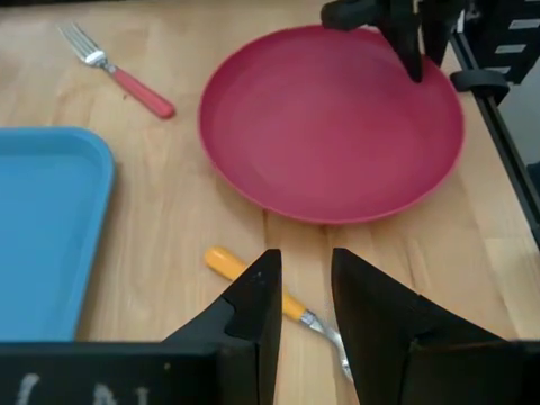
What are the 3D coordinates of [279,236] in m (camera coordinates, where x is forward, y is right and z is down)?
(0.316, 0.008, 0.030)

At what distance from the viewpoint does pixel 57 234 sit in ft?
1.068

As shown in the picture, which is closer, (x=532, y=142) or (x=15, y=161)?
(x=15, y=161)

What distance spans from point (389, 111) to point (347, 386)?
261 millimetres

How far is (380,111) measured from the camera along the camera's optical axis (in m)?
0.373

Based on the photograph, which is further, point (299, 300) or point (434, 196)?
point (434, 196)

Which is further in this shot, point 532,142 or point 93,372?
point 532,142

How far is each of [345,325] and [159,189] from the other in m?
0.288

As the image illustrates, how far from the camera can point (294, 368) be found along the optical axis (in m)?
0.263

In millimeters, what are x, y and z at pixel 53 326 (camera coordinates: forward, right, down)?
(283, -170, 97)

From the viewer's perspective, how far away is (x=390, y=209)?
297mm

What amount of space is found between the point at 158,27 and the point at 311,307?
0.405m

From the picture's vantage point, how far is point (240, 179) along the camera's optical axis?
32.3 centimetres

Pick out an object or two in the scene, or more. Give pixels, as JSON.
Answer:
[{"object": "spoon handle", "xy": [236, 270]}]

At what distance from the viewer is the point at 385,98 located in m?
0.378

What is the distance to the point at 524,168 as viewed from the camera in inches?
13.35

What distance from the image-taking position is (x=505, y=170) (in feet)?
1.115

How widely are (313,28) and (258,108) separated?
0.115m
